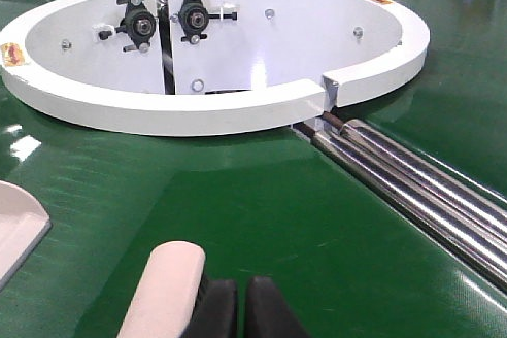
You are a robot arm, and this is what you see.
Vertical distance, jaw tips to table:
18.6 centimetres
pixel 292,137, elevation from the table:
0.0 centimetres
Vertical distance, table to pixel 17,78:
3.7 centimetres
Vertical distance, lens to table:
27.9 centimetres
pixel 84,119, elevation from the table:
1.5 centimetres
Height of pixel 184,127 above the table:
1.8 centimetres
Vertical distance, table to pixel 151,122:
2.3 centimetres
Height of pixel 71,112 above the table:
2.1 centimetres
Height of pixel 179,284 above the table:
5.7 centimetres
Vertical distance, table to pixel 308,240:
0.0 centimetres
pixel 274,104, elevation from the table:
3.7 centimetres
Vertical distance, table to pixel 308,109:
2.2 centimetres
